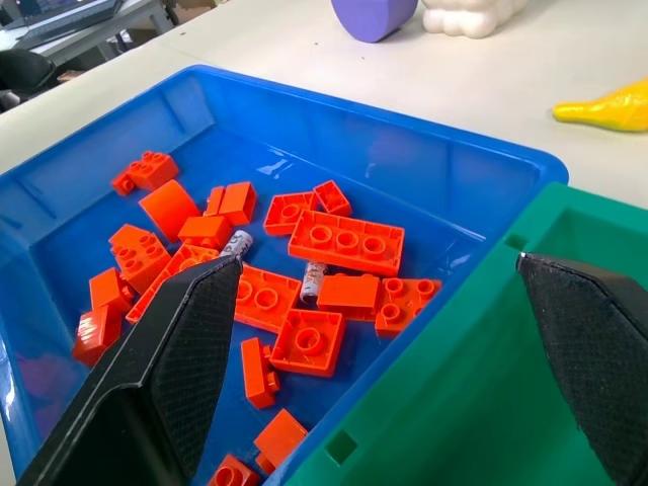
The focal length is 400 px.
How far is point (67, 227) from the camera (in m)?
0.329
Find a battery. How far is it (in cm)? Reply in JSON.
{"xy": [316, 270], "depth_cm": 21.6}
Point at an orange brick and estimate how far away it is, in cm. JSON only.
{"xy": [239, 199], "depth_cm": 27.7}
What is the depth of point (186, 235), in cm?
26.4
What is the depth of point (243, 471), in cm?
15.5
